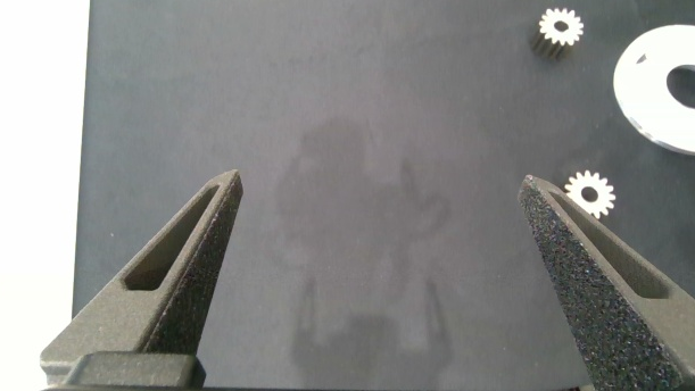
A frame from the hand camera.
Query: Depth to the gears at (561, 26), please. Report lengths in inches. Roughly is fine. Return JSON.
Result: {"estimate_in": 14}
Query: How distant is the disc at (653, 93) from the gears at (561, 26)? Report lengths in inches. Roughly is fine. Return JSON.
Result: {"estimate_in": 4}
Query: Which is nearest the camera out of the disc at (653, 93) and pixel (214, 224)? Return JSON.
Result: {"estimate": "pixel (214, 224)"}
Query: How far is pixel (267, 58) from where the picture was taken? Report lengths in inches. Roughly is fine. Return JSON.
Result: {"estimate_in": 15}
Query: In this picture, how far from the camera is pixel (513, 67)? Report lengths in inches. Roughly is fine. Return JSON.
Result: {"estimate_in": 15}
